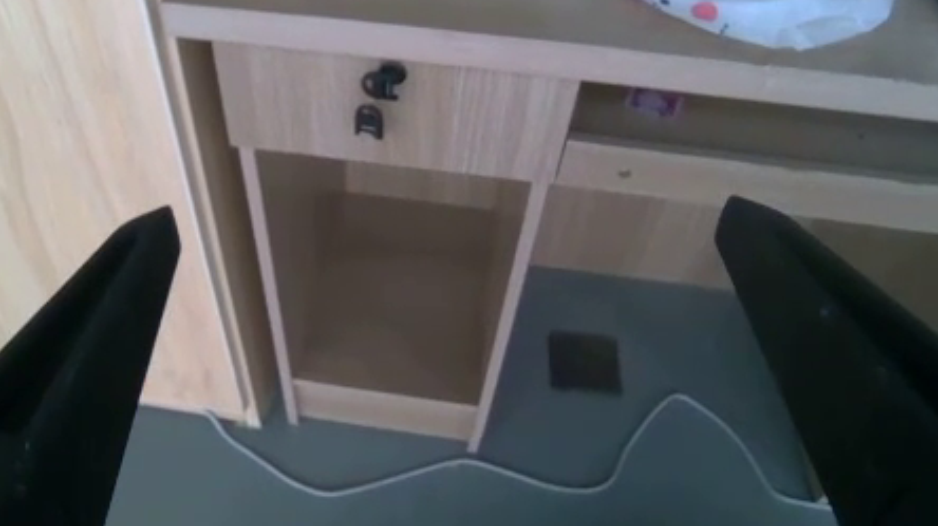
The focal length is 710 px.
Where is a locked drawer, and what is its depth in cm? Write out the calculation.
Position in the image: (317, 104)
Edge pixels: (221, 94), (564, 131)
Size in pixels = √((564 - 221)² + (131 - 94)²) = 345 px
Real size ≈ 28.3 cm
Depth = focal length · real size / size in pixels = 710 · 28.3 / 345 = 58.2 cm
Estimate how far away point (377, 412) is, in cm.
99.2
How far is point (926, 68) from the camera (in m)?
0.50
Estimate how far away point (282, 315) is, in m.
0.84
